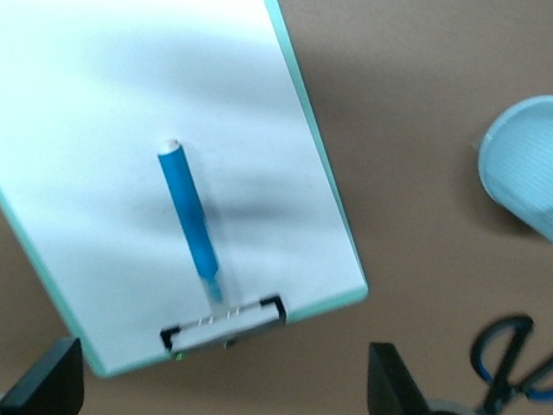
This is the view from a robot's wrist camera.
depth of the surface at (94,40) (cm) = 29.2
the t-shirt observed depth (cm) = t-shirt not found
